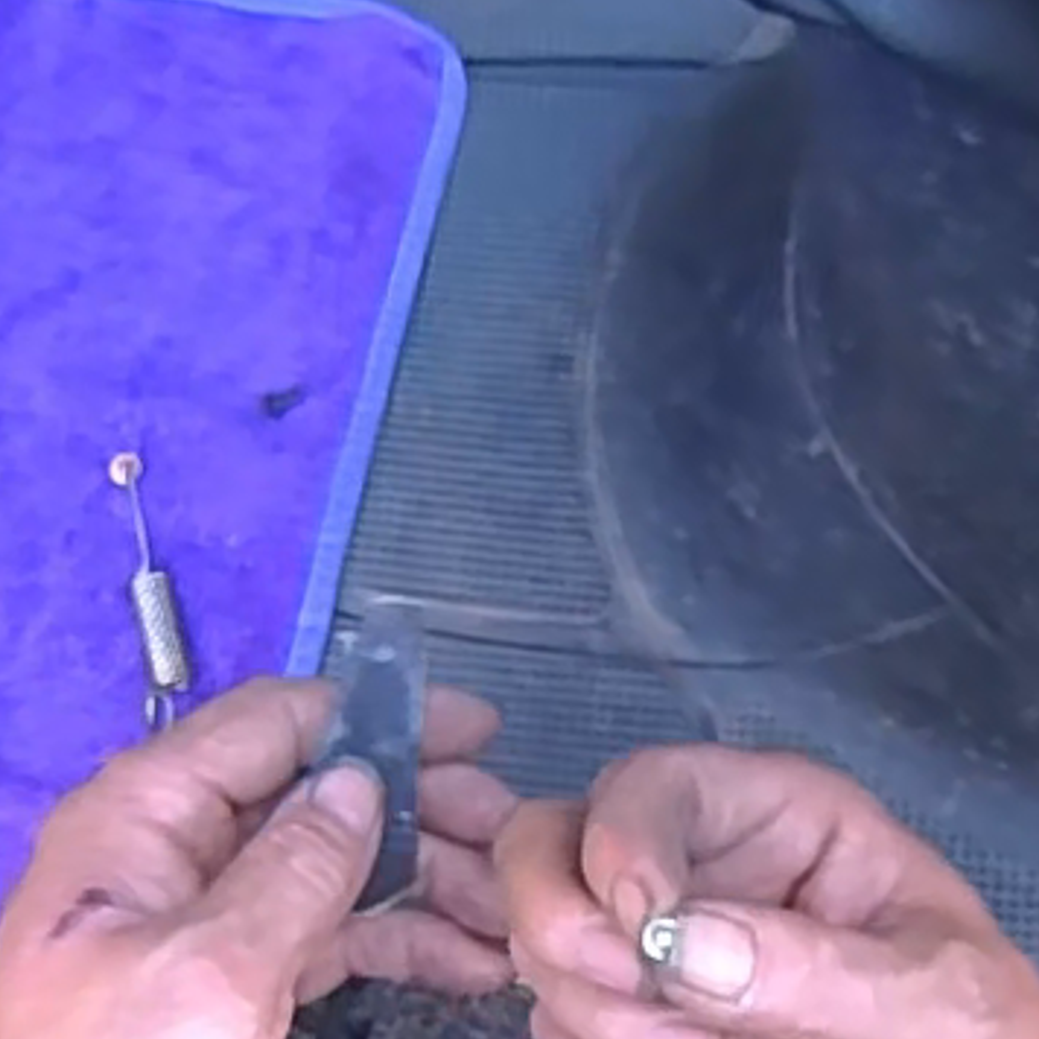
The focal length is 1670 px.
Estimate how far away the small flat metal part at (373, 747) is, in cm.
34.5
